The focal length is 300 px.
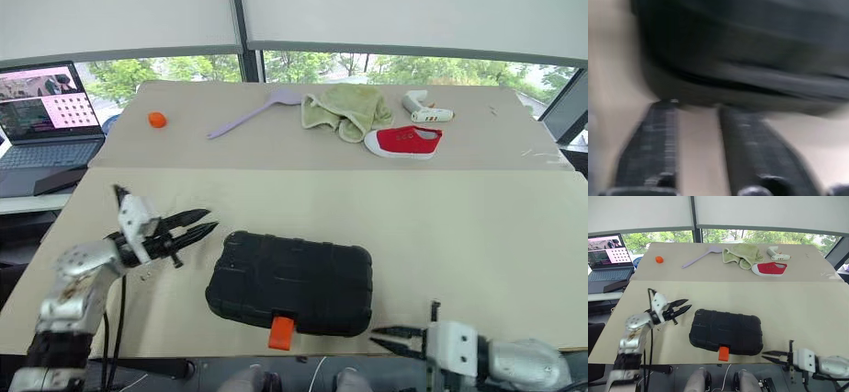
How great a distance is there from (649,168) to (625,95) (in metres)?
0.081

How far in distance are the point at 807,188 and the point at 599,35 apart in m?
0.132

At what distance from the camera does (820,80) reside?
0.460 ft

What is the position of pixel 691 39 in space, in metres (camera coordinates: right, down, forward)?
(-0.011, -0.023, 0.117)

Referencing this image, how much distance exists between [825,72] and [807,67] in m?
0.010

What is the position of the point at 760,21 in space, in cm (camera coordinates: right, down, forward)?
(1.6, -2.9, 11.8)

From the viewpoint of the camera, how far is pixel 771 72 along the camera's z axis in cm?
13.1

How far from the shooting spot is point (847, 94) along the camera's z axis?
0.149m

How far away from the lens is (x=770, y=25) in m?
0.118

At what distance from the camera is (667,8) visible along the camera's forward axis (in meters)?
0.116

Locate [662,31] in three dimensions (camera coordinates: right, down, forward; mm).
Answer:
(-23, -27, 121)

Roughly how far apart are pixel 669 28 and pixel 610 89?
46 millimetres

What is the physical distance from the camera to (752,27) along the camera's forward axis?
0.385 ft

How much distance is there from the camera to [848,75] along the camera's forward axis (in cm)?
14.3

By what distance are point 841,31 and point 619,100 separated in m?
0.100

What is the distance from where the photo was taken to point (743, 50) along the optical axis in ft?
0.398

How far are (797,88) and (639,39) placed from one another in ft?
0.248

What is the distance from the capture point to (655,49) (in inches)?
5.03
